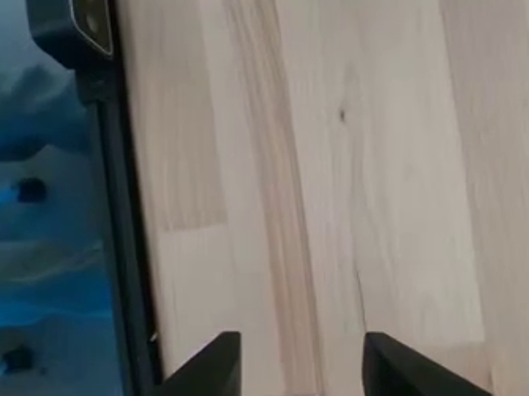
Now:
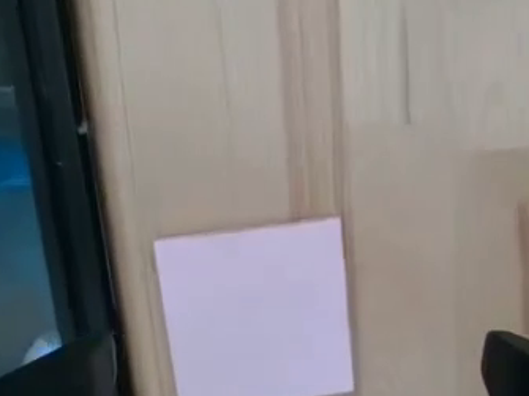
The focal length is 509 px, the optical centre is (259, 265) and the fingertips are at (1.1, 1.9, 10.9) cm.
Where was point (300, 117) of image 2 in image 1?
[288, 328]
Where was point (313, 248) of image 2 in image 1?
out of view
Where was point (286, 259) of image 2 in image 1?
out of view
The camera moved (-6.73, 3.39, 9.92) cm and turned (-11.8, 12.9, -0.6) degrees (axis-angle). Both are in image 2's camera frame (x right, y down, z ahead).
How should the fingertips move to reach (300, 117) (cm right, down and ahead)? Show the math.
In image 1: (288, 328)
Lens distortion: small
Without the rotation = (288, 328) rotated by (11.8, -12.9, 0.6) degrees = (172, 222)
Disparity in x = 172 - 300 = -128 px
Pixels from centre = 172 - 259 = -87 px
Depth = (focal length * move right - pixels from centre * move ahead) / disparity = (509 * (-6.73) - (-87) * 9.92) / (-128) = (-3425.57 - (-863.04)) / (-128) = -2562.53 / (-128) = 20.0 cm
Right of the camera = (x - centre x) * depth / focal length = (300 - 259) * 20.0 / 509 = 1.6 cm
Down from the camera = (y - centre y) * depth / focal length = (117 - 265) * 20.0 / 509 = -5.8 cm
From the fingertips = (right, down, depth) - fingertips = (1.6, -5.8, 20.0) - (1.1, 1.9, 10.9) = (0.5, -7.7, 9.1) cm
Between the fingers? no
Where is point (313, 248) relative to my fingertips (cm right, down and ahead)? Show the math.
In image 1: out of view, so can't triangulate
Depth ~ 21.0 cm
Right of the camera = (x - centre x) * depth / focal length = (313 - 259) * 21.0 / 509 = 2.2 cm
Down from the camera = (y - centre y) * depth / focal length = (248 - 265) * 21.0 / 509 = -0.7 cm
From the fingertips = (right, down, depth) - fingertips = (2.2, -0.7, 21.0) - (1.1, 1.9, 10.9) = (1.1, -2.6, 10.1) cm
Between the fingers? no
